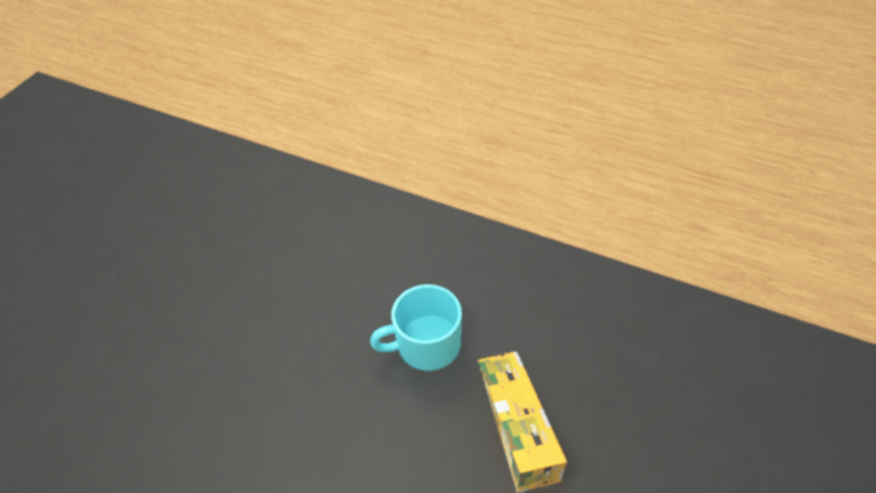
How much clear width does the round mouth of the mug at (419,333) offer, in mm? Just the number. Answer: 76
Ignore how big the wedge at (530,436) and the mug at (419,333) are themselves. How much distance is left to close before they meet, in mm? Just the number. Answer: 26
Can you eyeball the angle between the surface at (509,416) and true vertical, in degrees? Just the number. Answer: 71
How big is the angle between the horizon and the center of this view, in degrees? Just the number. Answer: 51
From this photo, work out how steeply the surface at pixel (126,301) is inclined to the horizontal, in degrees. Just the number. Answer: 0
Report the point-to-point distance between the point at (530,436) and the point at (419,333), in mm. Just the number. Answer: 200
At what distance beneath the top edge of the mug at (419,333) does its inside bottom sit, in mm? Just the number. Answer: 62
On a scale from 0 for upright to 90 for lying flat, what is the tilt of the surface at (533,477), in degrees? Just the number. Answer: 0
